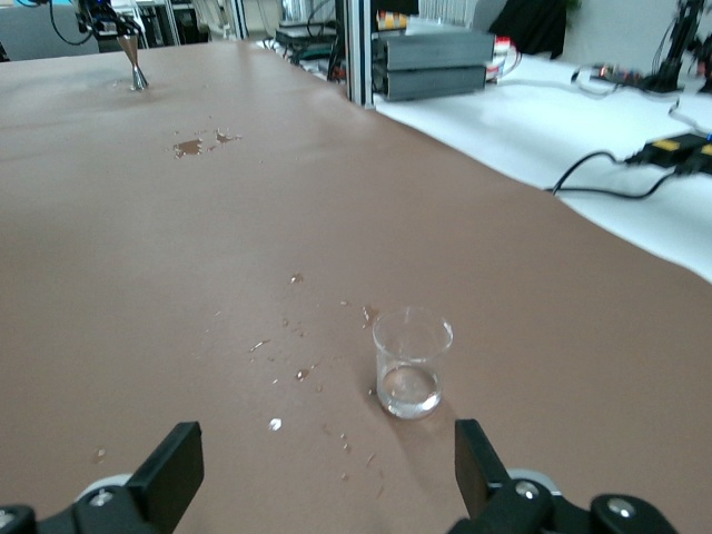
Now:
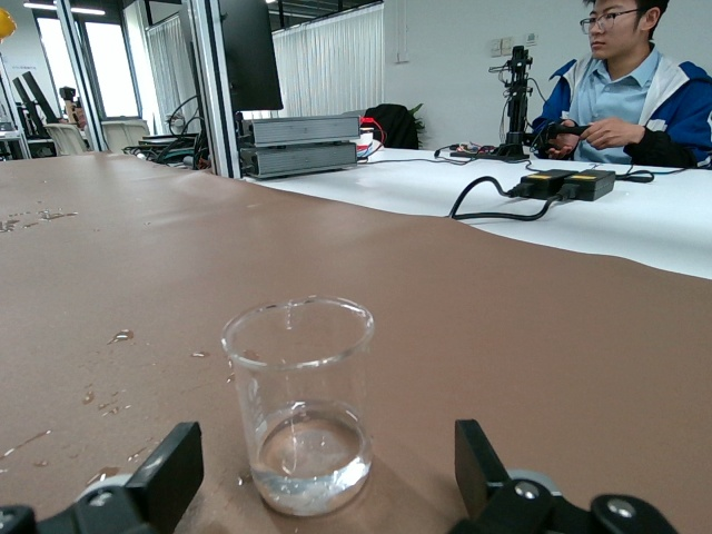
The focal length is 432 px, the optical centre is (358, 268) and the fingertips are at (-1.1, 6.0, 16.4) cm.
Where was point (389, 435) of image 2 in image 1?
[454, 384]
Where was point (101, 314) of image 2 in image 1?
[280, 255]
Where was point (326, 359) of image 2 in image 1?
[425, 359]
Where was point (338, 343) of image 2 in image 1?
[433, 345]
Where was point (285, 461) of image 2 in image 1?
[394, 389]
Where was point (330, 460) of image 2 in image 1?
[418, 394]
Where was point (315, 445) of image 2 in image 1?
[411, 384]
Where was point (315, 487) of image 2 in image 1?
[408, 407]
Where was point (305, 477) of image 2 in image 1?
[404, 401]
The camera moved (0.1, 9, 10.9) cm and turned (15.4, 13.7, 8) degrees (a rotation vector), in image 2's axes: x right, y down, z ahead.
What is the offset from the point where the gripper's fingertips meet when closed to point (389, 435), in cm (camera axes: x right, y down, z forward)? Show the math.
Match in image 1: (454, 384)
Lens distortion: small
Corrected for the turn = (454, 384) rotated by (-15.4, -13.7, -8) degrees = (379, 507)
Shift in y = 507 - 435 = 72 px
Pixels from centre = 507 - 268 = 239 px
Depth = (focal length * move down - pixels from centre * move ahead) / shift = (432 * 9 - 239 * 10.9) / 72 = (3888 - 2605.1) / 72 = 1282.9 / 72 = 17.8 cm
Right of the camera = (x - centre x) * depth / focal length = (389 - 358) * 17.8 / 432 = 1.3 cm
Down from the camera = (y - centre y) * depth / focal length = (435 - 268) * 17.8 / 432 = 6.9 cm
Offset = (right, down, depth) - fingertips = (1.3, 6.9, 17.8) - (-1.1, 6.0, 16.4) = (2.4, 0.9, 1.4) cm
Between the fingers? maybe
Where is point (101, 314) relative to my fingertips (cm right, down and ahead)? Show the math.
Match in image 1: (280, 255)
Lens distortion: small
Corrected for the turn = (280, 255) rotated by (-15.4, -13.7, -8) degrees = (169, 397)
Shift in y = 397 - 314 = 83 px
Pixels from centre = 397 - 268 = 129 px
Depth = (focal length * move down - pixels from centre * move ahead) / shift = (432 * 9 - 129 * 10.9) / 83 = (3888 - 1406.1) / 83 = 2481.9 / 83 = 29.9 cm
Right of the camera = (x - centre x) * depth / focal length = (101 - 358) * 29.9 / 432 = -17.8 cm
Down from the camera = (y - centre y) * depth / focal length = (314 - 268) * 29.9 / 432 = 3.2 cm
Offset = (right, down, depth) - fingertips = (-17.8, 3.2, 29.9) - (-1.1, 6.0, 16.4) = (-16.7, -2.8, 13.5) cm
Between the fingers? no
